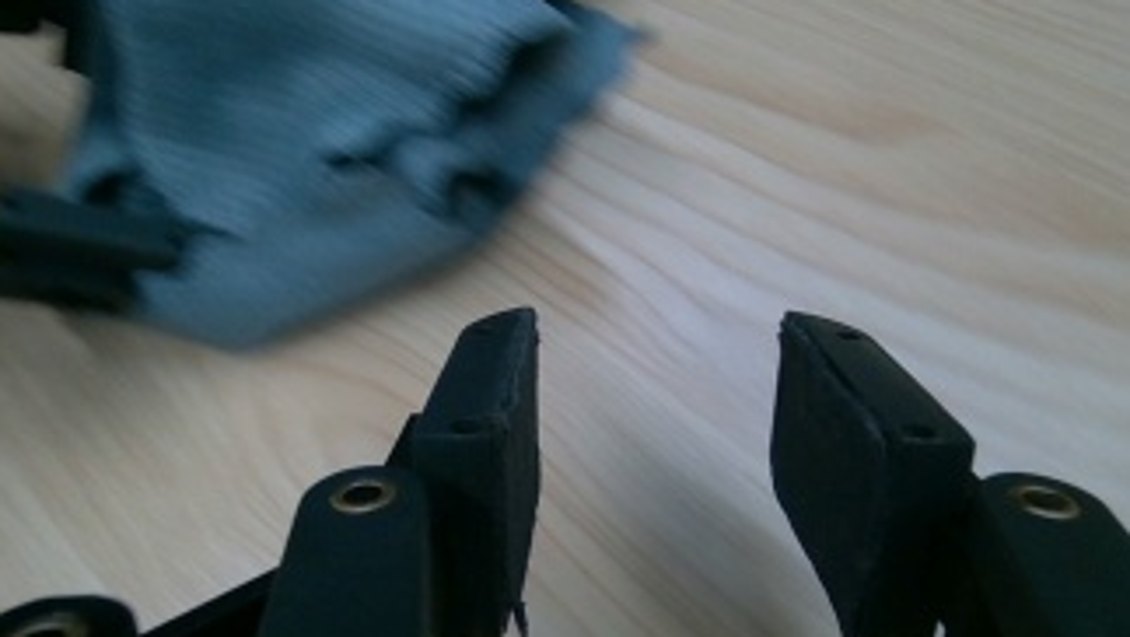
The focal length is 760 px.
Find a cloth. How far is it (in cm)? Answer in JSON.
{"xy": [348, 75], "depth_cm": 14.8}
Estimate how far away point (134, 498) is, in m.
0.143
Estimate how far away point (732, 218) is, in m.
0.156
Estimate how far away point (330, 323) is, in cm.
15.7
